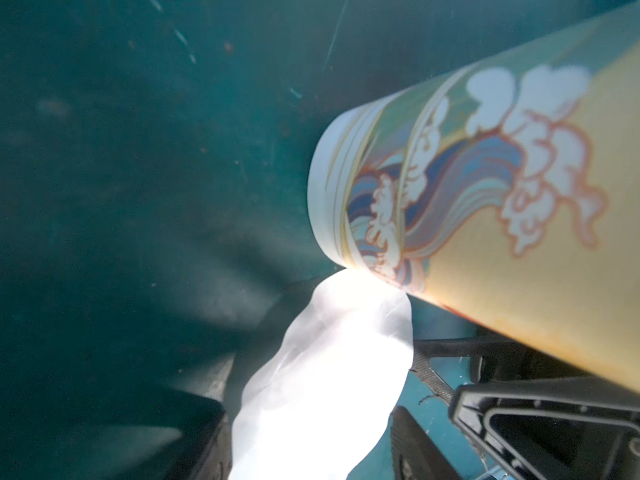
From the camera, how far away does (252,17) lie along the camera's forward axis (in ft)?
0.236

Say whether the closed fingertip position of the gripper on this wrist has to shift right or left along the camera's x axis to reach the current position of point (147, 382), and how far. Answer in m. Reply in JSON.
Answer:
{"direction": "left", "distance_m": 0.045}

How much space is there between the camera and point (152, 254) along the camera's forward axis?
0.067 m

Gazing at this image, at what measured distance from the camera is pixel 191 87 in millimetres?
66

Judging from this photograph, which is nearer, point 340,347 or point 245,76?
point 245,76

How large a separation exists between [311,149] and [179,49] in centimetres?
4.3

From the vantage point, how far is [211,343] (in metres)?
0.082

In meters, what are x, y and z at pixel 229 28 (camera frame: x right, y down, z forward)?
(-0.023, -0.050, 0.069)

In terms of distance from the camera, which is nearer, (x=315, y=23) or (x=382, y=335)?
(x=315, y=23)

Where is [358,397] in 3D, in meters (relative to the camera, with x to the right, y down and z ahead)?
(0.019, 0.073, 0.132)

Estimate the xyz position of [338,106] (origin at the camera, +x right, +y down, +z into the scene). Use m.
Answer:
(0.006, -0.043, 0.095)

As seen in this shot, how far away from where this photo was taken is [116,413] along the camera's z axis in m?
0.068

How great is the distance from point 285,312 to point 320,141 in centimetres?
5.7

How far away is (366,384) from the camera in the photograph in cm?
13.4

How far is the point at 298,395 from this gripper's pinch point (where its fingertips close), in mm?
14

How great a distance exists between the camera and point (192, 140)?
0.068 m

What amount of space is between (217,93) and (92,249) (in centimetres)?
4.6

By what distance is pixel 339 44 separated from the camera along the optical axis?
9.0 cm

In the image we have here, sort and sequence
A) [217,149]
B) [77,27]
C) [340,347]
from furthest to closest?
[340,347]
[217,149]
[77,27]

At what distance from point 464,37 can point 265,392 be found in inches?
6.82

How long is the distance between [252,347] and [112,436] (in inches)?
1.65

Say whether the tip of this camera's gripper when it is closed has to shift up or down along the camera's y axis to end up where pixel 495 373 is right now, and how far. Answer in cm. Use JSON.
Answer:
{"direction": "down", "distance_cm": 2.2}

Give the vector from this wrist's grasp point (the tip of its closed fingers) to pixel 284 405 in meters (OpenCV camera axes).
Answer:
(-0.011, 0.006, 0.008)

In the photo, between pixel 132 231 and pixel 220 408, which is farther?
pixel 220 408

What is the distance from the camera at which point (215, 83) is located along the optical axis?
0.227 feet

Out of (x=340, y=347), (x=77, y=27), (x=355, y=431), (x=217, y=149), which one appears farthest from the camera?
(x=355, y=431)

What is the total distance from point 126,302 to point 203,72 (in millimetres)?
57
